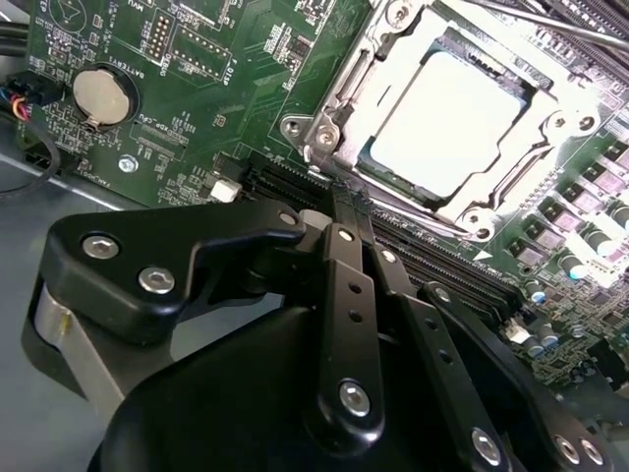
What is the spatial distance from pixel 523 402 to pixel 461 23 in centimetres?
11.2

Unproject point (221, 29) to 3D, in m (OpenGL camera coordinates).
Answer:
(-0.031, 0.069, -0.132)

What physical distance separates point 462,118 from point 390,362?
93 mm

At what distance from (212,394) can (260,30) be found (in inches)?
4.64

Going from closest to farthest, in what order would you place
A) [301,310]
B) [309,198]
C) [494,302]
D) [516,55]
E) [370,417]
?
[370,417]
[301,310]
[516,55]
[309,198]
[494,302]

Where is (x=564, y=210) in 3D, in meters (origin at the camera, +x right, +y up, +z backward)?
(0.101, 0.009, -0.155)

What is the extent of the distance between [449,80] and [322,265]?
79 millimetres

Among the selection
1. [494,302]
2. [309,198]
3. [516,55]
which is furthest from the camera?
[494,302]

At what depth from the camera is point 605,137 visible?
14.6 centimetres

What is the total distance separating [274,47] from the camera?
0.440 feet

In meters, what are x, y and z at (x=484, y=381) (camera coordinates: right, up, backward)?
(0.042, -0.036, -0.096)

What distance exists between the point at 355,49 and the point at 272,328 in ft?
0.320

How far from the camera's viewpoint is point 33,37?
136 mm

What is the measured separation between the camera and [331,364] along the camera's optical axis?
0.066 meters

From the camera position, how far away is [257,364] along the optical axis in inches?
2.73

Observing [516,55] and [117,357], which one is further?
[516,55]

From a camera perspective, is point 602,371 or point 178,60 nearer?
point 178,60

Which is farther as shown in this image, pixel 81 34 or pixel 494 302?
pixel 494 302

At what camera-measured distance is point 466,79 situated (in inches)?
5.09

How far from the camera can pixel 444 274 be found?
0.593ft

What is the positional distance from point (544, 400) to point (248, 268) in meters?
0.078

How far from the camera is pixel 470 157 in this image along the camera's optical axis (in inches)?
5.73

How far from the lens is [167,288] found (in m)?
0.071
